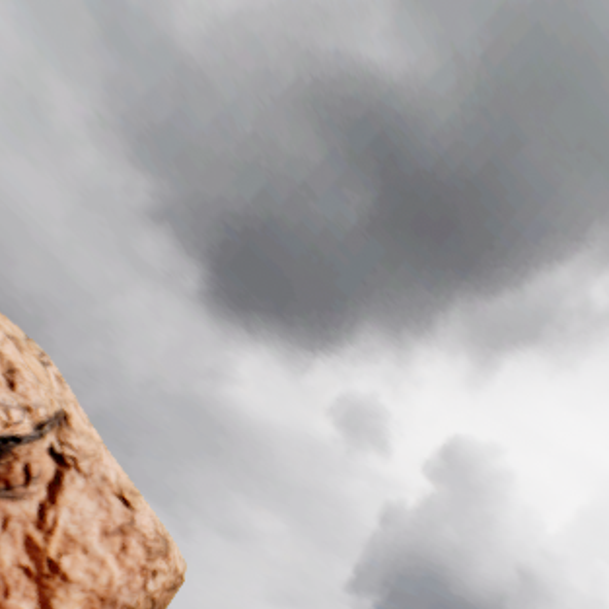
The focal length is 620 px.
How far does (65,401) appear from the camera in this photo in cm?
4241

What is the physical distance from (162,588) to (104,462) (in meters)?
9.99

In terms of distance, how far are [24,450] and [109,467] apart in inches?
235

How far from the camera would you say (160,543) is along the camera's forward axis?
42.6 meters

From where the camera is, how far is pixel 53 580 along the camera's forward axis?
35890 millimetres

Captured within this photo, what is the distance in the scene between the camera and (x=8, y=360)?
38.4 m

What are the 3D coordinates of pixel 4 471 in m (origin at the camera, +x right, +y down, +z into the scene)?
(-17.95, 10.26, 36.85)

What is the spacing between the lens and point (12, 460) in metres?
37.4

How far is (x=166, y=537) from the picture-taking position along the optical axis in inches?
1706

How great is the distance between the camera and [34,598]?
34.8m

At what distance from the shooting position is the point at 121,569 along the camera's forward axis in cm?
3946

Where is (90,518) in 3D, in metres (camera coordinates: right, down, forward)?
(-13.94, 14.09, 39.16)

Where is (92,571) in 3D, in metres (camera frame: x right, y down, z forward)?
(-13.61, 17.16, 37.83)

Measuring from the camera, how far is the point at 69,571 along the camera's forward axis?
1444 inches
